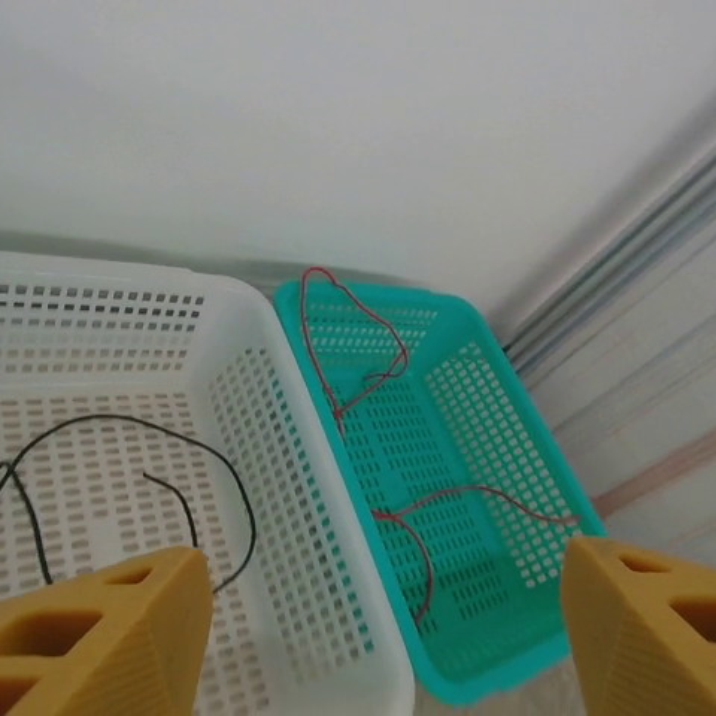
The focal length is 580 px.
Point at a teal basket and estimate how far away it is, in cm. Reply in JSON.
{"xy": [452, 424], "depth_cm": 65.4}
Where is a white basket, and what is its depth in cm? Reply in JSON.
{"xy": [21, 343], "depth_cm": 41.0}
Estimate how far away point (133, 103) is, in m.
0.43
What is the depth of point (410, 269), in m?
0.73
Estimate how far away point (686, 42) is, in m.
0.57
